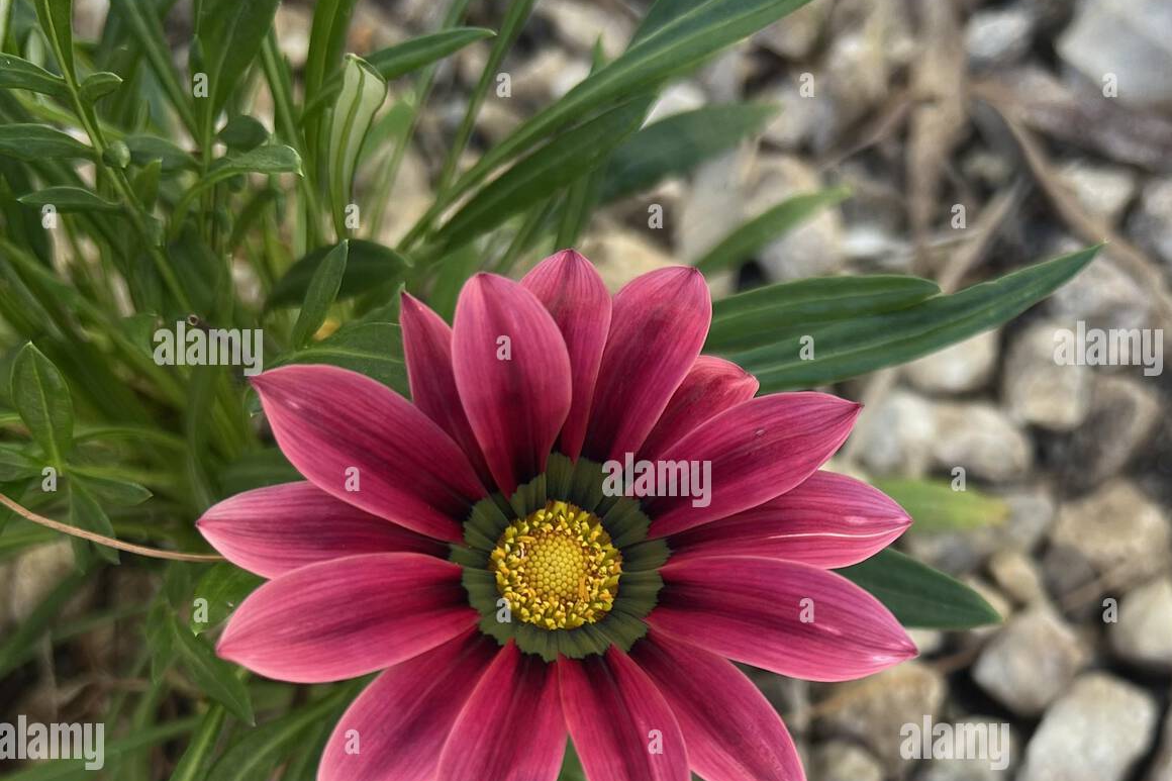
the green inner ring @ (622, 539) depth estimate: 21.4 cm
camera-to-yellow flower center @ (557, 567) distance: 20.7 cm
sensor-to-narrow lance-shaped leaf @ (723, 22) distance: 23.1 cm
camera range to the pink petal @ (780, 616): 20.0 cm
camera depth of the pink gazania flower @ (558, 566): 20.7 cm
